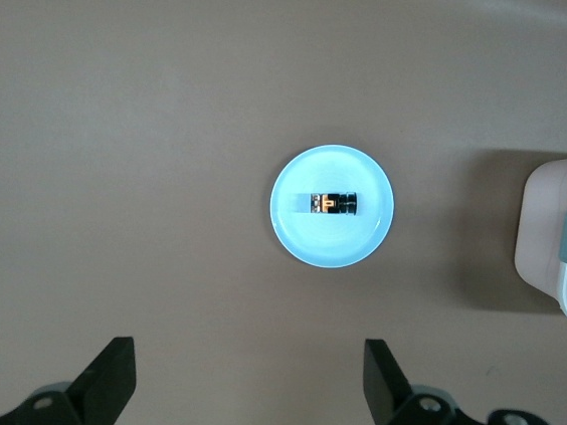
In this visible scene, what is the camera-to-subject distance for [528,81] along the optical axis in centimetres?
59.7

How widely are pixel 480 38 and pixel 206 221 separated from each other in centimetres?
49.7

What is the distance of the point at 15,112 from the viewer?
57.2cm

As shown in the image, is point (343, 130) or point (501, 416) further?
point (343, 130)

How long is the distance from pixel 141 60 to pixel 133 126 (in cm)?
9.7

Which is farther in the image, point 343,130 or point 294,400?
point 294,400

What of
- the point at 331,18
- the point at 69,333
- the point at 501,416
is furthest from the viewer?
the point at 69,333

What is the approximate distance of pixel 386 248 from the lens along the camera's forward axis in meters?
0.619

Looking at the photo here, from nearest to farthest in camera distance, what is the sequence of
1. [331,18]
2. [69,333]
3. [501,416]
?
[501,416], [331,18], [69,333]

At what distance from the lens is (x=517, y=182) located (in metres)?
0.614

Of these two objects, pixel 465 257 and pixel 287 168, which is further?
pixel 465 257

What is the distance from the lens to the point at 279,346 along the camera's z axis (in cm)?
63.0

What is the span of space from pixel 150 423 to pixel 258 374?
201 millimetres

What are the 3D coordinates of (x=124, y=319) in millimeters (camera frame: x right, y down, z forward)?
(-255, 171, 615)

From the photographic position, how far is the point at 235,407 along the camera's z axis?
2.099 feet

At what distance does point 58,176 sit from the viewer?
58.6cm

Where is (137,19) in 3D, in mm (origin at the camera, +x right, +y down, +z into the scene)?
(-215, -284, 565)

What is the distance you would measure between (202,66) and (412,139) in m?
0.336

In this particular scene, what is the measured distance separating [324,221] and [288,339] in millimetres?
200

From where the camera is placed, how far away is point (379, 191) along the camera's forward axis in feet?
1.957

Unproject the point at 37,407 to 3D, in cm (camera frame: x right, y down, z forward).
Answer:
(-6.5, 5.2, 10.0)

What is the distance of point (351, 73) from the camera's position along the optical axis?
23.07 inches

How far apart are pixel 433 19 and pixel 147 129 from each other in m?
0.459
